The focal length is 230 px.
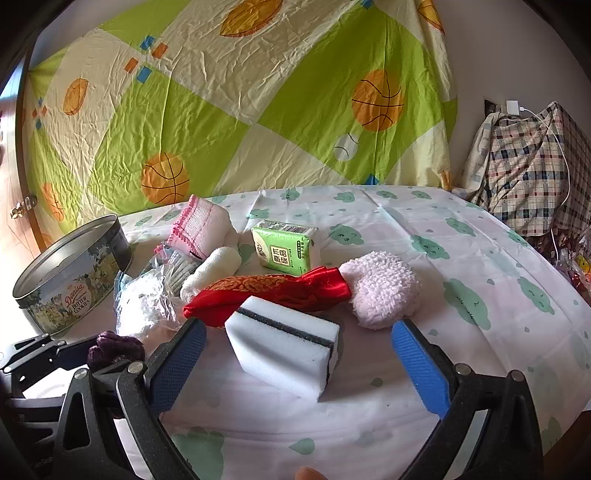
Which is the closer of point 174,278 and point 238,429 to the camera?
point 238,429

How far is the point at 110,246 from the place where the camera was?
237mm

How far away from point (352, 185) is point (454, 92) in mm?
405

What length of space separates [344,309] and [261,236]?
0.11m

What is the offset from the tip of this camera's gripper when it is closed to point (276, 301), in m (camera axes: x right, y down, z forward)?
(-0.015, -0.006, 0.017)

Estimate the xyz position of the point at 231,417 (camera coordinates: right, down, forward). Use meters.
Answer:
(-0.042, 0.102, 0.110)

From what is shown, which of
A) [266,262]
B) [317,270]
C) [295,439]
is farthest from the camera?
[266,262]

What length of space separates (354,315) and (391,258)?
0.204 feet

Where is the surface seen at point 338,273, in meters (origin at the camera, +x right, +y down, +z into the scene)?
(0.032, 0.015, 0.175)

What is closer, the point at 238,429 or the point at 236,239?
the point at 238,429

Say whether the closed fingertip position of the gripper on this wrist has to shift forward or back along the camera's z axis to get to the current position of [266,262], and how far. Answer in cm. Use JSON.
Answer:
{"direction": "forward", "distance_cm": 11.7}

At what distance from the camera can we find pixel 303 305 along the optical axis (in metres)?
0.16

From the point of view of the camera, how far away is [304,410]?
0.11 metres

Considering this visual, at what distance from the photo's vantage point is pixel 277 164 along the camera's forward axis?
51.2cm

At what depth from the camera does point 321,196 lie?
464mm

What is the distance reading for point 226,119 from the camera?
0.42 metres

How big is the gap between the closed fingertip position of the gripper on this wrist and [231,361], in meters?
0.07

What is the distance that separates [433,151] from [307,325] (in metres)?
0.55

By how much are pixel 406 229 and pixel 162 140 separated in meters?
0.55

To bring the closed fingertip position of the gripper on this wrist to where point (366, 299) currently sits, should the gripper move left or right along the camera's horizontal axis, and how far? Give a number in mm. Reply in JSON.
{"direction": "right", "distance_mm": 49}

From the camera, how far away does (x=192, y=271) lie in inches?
8.81

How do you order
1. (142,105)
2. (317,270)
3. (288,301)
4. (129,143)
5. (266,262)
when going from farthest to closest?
1. (129,143)
2. (142,105)
3. (266,262)
4. (317,270)
5. (288,301)

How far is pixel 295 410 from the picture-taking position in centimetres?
11.5

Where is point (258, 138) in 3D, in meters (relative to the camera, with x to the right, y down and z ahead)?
(-0.091, -0.264, 0.465)

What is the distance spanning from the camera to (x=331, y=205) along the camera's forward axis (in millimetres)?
413

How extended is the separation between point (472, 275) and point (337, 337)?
0.675 ft

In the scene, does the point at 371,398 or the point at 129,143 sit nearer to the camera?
the point at 371,398
